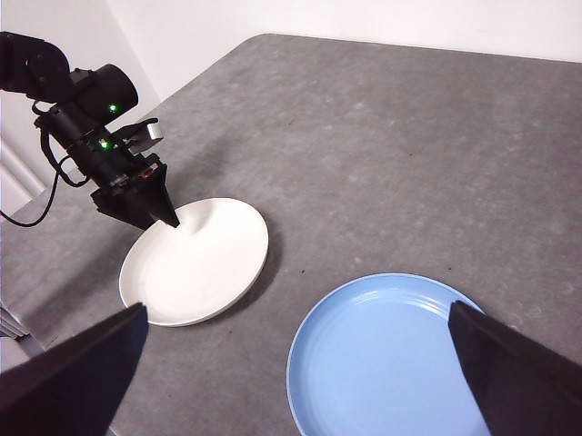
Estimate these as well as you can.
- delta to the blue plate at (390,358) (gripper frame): Right by 0.089 m, then down by 0.200 m, then forward by 0.217 m
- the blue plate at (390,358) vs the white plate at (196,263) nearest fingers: The blue plate
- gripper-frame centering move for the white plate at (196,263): Left by 0.134 m, then down by 0.182 m
